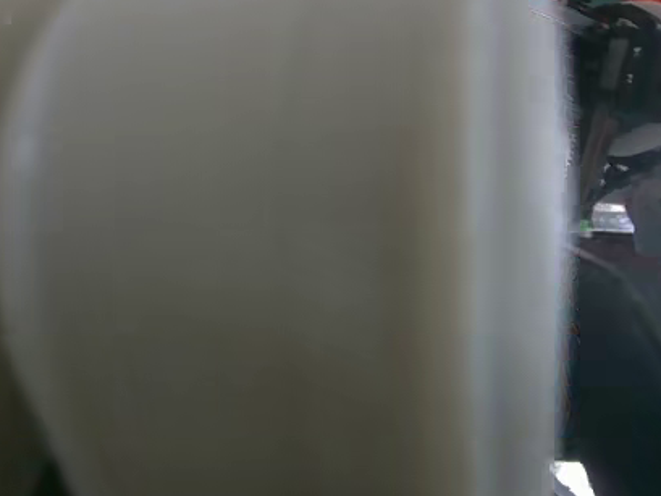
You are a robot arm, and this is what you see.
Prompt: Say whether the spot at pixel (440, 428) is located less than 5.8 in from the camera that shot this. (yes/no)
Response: yes

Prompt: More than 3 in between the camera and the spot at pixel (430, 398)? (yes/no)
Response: no

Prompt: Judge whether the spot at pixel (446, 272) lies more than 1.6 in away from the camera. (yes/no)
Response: yes

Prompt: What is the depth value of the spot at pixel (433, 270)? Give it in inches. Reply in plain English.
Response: Roughly 2.5 in.

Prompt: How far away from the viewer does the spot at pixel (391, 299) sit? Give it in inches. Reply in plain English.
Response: 2.5 in.

